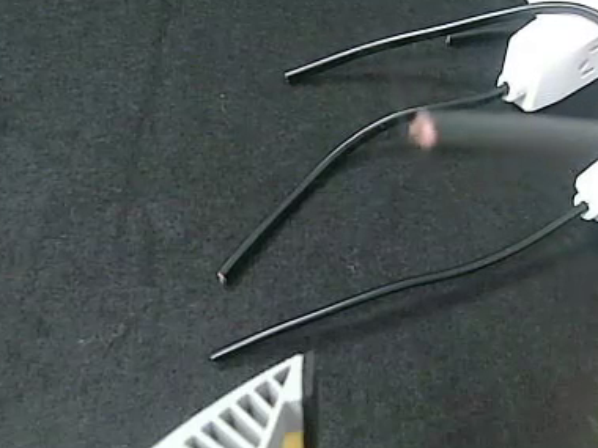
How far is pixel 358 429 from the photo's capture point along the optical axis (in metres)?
0.206

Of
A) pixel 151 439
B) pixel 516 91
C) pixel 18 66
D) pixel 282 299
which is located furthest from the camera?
pixel 18 66

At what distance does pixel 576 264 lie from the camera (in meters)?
0.231

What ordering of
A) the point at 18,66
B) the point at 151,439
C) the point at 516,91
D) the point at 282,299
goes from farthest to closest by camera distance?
the point at 18,66, the point at 516,91, the point at 282,299, the point at 151,439

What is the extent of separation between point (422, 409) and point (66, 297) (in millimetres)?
117

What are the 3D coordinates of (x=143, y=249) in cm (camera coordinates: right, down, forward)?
(-5.1, 0.8, 24.2)

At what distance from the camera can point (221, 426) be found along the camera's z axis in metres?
0.103

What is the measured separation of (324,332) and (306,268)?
0.024 metres

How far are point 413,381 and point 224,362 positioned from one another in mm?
58

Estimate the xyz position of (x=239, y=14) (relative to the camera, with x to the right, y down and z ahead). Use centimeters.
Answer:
(-2.4, -8.5, 29.9)

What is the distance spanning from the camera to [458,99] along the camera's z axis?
26.8cm

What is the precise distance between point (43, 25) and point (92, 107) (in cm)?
5.0

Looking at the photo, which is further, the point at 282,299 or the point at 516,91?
the point at 516,91

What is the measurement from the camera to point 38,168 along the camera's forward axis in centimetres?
26.1

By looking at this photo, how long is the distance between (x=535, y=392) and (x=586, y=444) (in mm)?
20

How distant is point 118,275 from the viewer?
0.236 metres

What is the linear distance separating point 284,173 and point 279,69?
0.050m

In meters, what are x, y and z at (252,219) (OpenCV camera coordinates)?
(-0.016, -0.002, 0.246)

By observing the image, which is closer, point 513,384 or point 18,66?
point 513,384

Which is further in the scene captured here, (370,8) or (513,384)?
(370,8)

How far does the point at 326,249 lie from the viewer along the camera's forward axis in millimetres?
238

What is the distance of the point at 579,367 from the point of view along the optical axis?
21.2cm

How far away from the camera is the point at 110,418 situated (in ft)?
0.693
